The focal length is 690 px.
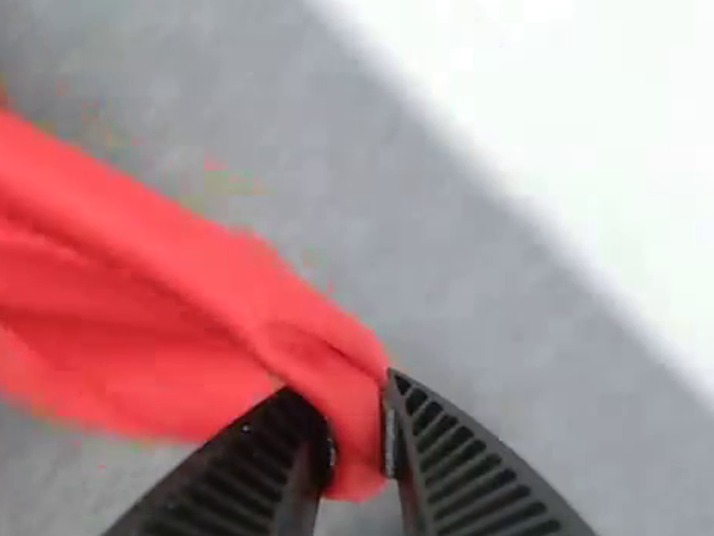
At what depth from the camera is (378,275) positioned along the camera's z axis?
42.8 centimetres

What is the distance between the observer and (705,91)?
1.362 feet

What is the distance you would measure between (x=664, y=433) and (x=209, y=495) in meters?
0.482

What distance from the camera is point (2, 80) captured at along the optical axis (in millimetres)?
365

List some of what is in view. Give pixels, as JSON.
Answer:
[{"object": "red shirt", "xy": [142, 317]}]

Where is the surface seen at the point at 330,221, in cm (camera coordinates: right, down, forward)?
(-1.6, -2.8, 42.6)

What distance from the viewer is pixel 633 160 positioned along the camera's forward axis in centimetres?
46.8

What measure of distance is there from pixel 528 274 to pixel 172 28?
28.1 cm

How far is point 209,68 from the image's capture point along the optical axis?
0.420 meters

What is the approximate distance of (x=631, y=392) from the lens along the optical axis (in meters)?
0.498

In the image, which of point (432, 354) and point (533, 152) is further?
point (533, 152)

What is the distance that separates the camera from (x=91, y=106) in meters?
0.381

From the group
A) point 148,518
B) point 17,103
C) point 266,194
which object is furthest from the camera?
point 266,194

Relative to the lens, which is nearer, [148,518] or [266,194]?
[148,518]

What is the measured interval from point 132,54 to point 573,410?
35.5 centimetres

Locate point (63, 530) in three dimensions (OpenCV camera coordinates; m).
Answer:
(-0.127, 0.114, 0.314)

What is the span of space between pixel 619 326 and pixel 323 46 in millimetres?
298

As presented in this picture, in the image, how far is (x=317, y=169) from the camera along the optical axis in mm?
433
